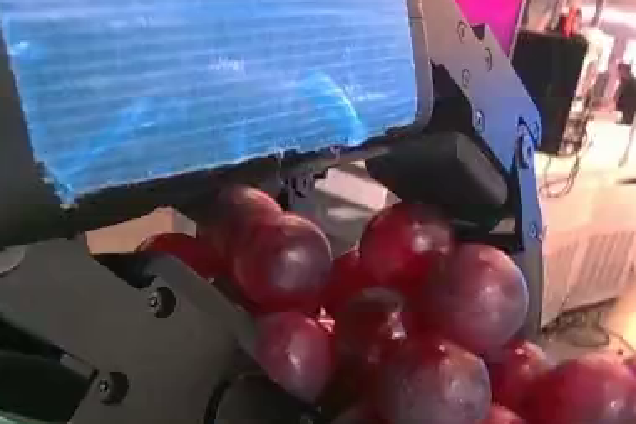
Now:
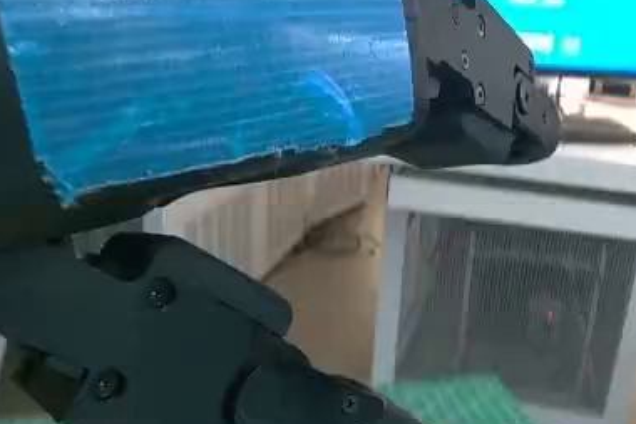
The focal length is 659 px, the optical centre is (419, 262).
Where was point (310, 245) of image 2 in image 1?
[558, 328]
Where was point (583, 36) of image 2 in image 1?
out of view
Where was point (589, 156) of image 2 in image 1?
out of view
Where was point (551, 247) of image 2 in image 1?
out of view
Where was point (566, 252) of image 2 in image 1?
out of view
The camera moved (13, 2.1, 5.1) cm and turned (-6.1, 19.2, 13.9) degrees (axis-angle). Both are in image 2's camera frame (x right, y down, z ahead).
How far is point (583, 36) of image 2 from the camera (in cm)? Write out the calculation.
Match in image 1: out of view, so can't triangulate
Depth by eye ≈ 122.6 cm
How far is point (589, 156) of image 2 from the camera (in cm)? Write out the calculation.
Match in image 1: out of view, so can't triangulate
Depth by eye ≈ 115.0 cm
